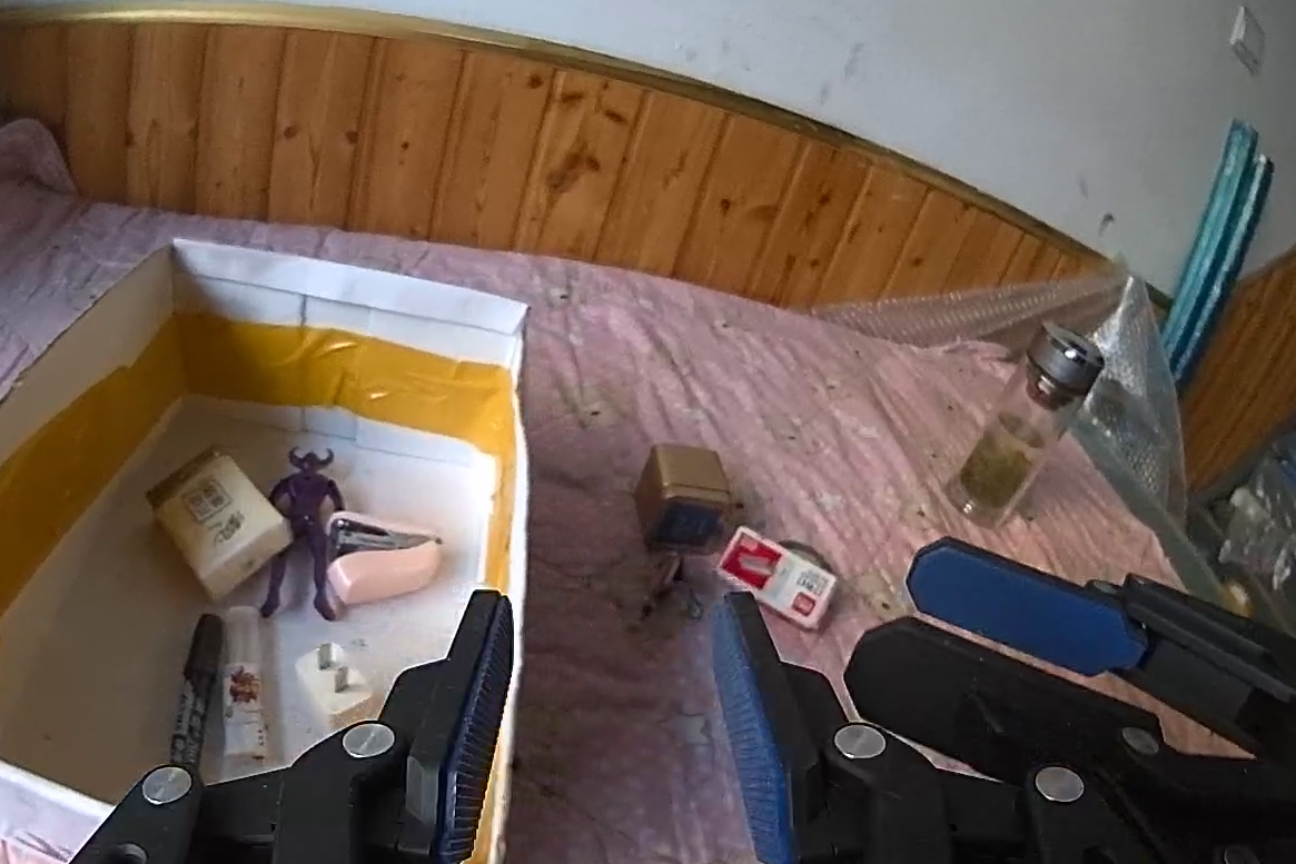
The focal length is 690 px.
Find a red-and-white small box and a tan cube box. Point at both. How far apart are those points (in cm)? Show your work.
Red-and-white small box: pixel (777, 574), depth ≈ 40.0 cm
Tan cube box: pixel (682, 490), depth ≈ 40.6 cm
Offset in the image plane ≈ 7.7 cm
Depth offset = 40.6 - 40.0 = 0.6 cm
Distance = sqrt(offset in the image plane^2 + depth offset^2) = sqrt(7.7^2 + 0.6^2) = 7.7 cm
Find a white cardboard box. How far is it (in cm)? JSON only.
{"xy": [347, 301], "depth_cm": 36.2}
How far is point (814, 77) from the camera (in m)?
0.639
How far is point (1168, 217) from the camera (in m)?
0.778
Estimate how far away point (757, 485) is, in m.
0.504
